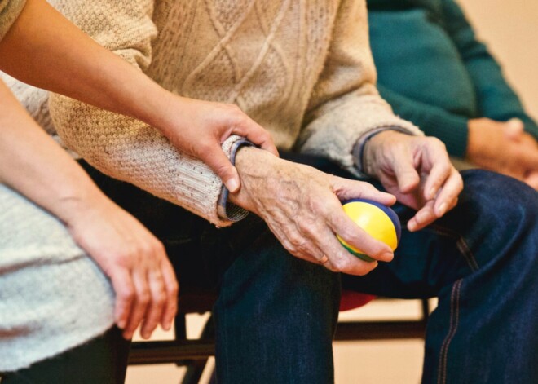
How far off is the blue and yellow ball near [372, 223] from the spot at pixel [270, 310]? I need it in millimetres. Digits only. 147
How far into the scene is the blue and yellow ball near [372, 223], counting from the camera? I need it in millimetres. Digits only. 925
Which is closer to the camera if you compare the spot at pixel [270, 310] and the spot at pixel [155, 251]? spot at pixel [155, 251]
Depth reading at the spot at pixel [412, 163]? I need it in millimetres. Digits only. 1114
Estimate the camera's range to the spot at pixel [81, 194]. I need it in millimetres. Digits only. 825
